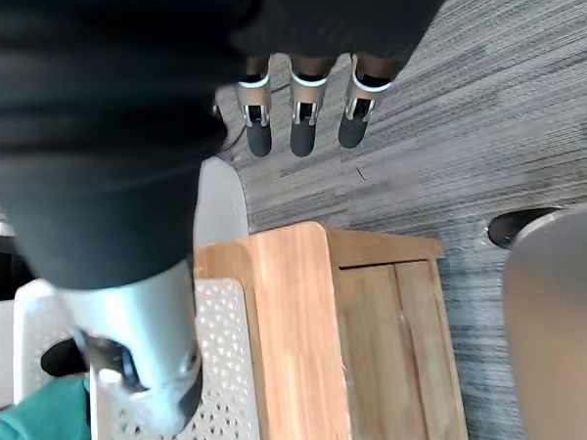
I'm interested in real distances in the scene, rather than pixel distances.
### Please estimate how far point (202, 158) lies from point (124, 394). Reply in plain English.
They're about 6.0 cm apart.

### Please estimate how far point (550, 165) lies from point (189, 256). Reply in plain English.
They're about 68.9 cm apart.

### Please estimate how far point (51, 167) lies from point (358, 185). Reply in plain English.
They're about 73.0 cm apart.

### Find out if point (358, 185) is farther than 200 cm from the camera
no

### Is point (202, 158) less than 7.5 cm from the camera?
yes

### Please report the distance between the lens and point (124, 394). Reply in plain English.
Maybe 7.0 cm.

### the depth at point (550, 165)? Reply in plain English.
The camera is 54.6 cm from point (550, 165).

